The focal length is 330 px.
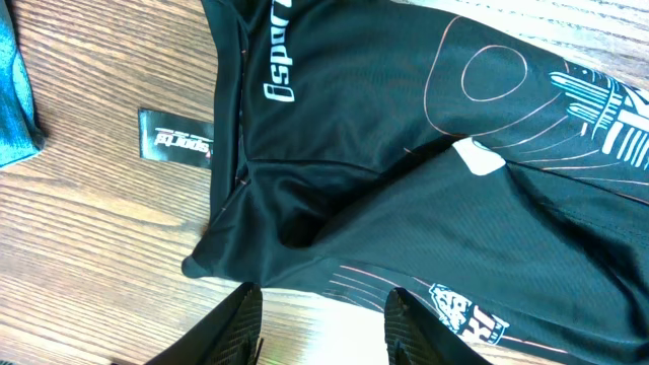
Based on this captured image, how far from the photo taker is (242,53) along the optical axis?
0.526 feet

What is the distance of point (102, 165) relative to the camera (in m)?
0.206

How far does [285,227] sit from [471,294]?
0.383ft

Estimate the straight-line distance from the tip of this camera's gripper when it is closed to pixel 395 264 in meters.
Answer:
0.102

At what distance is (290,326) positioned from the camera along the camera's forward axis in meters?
0.258

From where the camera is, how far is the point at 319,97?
0.532 ft

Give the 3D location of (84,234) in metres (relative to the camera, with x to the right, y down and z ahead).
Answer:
(-0.177, 0.038, 0.239)

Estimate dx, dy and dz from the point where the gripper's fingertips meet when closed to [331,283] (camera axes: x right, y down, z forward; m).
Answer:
(0.004, 0.034, 0.128)

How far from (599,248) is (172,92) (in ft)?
0.813

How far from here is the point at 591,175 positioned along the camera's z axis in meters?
0.162

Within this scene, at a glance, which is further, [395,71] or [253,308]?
[395,71]

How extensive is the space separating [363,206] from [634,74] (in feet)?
0.446

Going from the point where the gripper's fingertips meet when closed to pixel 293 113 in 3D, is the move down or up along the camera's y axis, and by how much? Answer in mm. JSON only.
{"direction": "up", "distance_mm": 70}

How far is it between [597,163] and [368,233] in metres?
0.117

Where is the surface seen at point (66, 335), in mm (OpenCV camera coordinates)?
(-243, 142, 305)

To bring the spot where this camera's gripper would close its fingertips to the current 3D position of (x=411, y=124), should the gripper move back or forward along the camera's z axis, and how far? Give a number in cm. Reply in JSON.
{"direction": "forward", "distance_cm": 6.6}

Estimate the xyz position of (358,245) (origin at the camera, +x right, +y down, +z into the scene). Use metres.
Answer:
(0.018, 0.035, 0.186)

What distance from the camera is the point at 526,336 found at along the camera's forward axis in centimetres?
21.6

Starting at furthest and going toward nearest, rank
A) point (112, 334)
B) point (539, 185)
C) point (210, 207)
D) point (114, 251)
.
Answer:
point (112, 334) > point (114, 251) > point (210, 207) > point (539, 185)

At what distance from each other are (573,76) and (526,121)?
0.026m

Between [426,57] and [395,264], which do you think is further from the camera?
[395,264]

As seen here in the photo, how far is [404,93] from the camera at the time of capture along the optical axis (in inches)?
6.07

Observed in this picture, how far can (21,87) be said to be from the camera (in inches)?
7.18

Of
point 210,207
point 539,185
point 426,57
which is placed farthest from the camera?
point 210,207

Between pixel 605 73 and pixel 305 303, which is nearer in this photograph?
pixel 605 73

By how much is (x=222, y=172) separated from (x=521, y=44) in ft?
0.536

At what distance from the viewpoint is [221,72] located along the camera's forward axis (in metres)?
0.166
